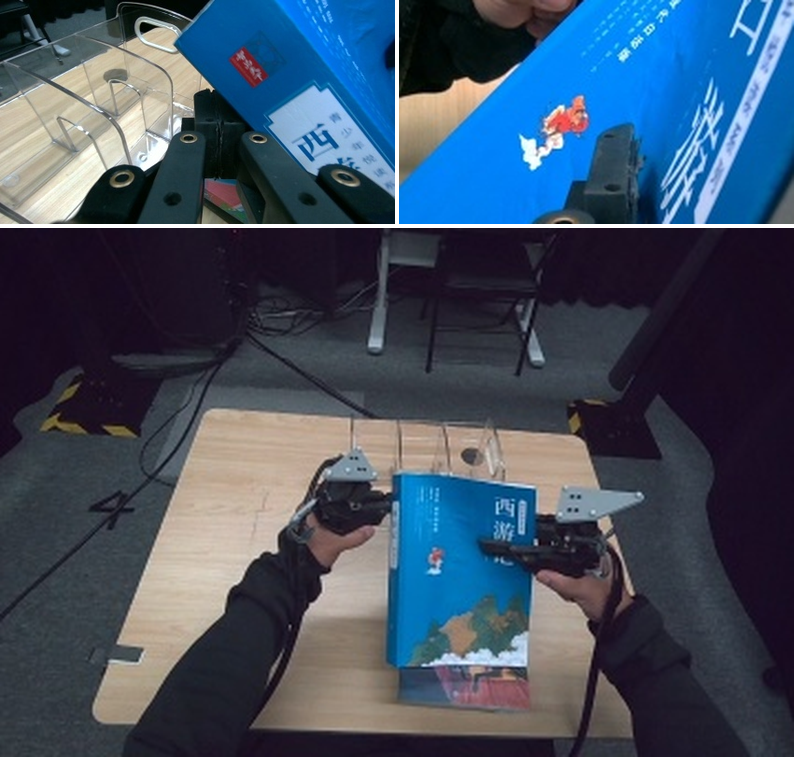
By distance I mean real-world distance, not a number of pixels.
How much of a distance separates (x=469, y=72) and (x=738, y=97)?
0.852 ft

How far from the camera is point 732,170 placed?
0.06m

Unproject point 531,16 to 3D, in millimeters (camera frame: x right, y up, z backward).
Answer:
(-39, 60, -264)

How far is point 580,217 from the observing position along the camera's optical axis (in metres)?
0.07

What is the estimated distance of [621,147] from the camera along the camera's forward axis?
0.10m

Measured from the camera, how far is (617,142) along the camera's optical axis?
0.333 ft

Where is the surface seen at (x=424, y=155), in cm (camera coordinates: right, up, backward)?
(-16.8, -4.3, -42.5)

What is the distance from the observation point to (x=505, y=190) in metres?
0.17

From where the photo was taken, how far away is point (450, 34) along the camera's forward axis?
0.29 metres

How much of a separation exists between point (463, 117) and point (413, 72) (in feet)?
0.49

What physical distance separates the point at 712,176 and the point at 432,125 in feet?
1.45

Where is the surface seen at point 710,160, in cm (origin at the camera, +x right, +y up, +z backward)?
(2.0, -0.9, -6.9)

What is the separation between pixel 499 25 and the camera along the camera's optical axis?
0.27m

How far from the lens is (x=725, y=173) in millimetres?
62

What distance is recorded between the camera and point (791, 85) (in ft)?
0.16
